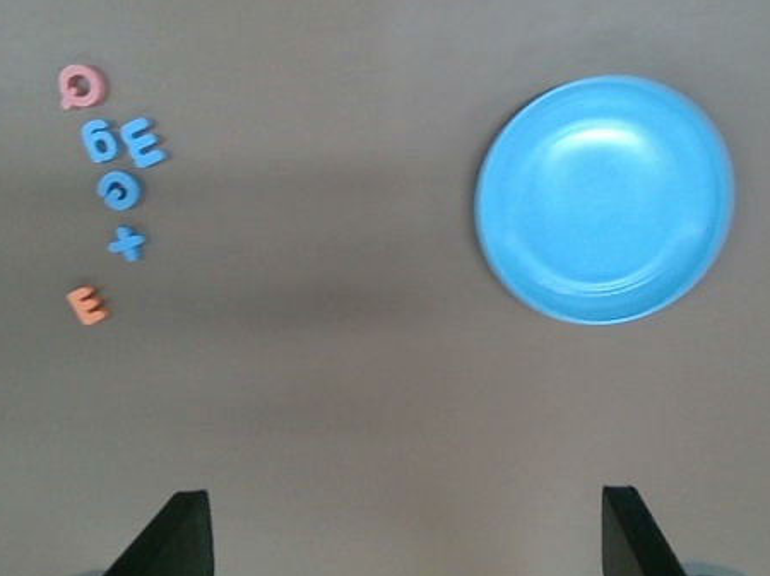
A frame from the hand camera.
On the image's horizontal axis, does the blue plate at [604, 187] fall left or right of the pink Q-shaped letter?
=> right
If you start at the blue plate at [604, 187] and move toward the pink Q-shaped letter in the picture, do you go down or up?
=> up
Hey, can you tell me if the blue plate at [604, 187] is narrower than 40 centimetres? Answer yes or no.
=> yes
